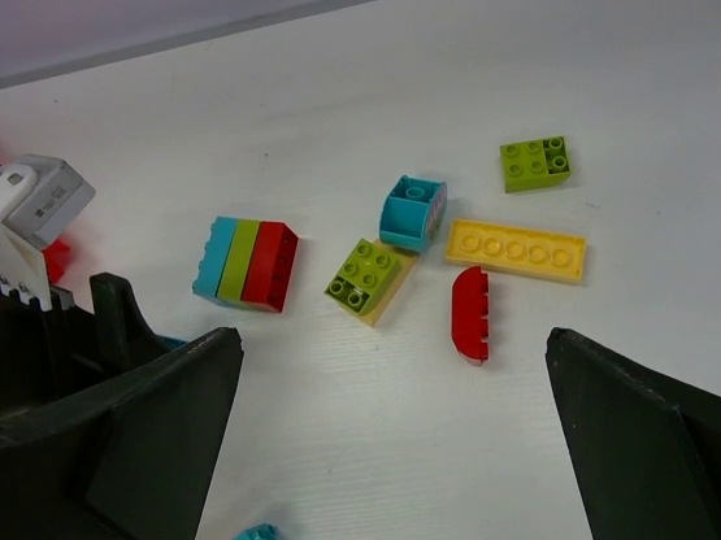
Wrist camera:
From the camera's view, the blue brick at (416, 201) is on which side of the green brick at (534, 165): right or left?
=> left
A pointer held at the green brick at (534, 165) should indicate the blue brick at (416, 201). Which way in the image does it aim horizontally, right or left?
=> left
